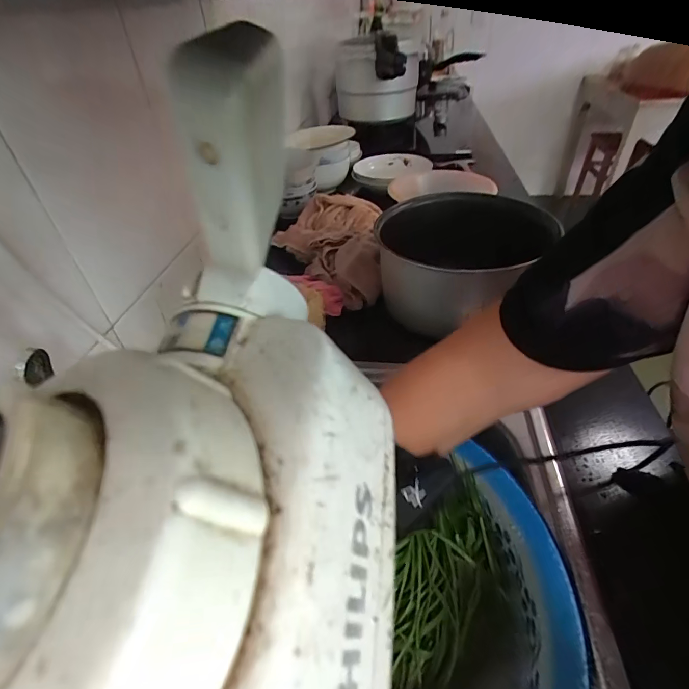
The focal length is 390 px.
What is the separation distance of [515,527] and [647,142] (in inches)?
91.72

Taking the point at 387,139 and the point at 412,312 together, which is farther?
the point at 387,139

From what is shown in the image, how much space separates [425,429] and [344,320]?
0.300 metres

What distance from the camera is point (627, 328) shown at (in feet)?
0.708

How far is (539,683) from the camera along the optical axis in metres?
0.257

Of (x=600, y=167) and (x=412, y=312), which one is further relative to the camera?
(x=600, y=167)

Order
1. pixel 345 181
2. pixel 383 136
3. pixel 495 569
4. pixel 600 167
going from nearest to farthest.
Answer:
pixel 495 569 < pixel 345 181 < pixel 383 136 < pixel 600 167

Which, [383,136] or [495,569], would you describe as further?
[383,136]

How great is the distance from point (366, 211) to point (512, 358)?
19.13 inches

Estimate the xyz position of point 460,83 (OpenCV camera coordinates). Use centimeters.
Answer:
(56.7, -127.6, 190.8)

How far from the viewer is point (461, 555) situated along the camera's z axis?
1.028ft

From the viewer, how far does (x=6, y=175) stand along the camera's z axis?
0.935 ft

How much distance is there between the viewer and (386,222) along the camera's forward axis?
1.619 ft

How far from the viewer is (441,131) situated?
123.5cm

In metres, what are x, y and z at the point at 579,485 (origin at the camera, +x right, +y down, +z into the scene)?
(0.247, 0.149, 0.410)

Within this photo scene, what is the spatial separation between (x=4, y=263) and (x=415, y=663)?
408 millimetres

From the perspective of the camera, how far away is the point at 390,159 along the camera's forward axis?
90.5 centimetres

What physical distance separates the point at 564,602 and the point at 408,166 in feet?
2.887

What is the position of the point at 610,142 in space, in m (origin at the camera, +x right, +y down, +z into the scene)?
(1.409, -1.069, 2.065)

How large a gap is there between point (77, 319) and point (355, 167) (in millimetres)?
710

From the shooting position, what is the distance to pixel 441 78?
68.30 inches

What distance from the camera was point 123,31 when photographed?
411 mm

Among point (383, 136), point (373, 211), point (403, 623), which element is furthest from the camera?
point (383, 136)
